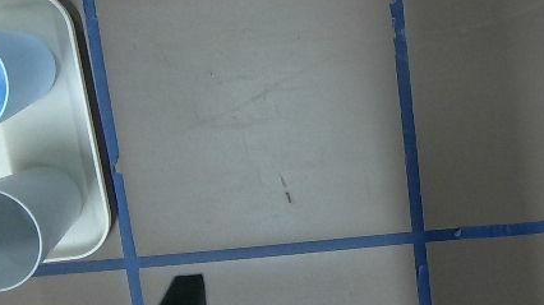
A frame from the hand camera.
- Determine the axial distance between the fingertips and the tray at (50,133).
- 315 mm.
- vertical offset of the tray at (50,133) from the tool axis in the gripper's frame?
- It's 28 mm down in the gripper's frame.
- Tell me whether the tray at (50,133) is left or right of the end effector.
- I'm going with left.
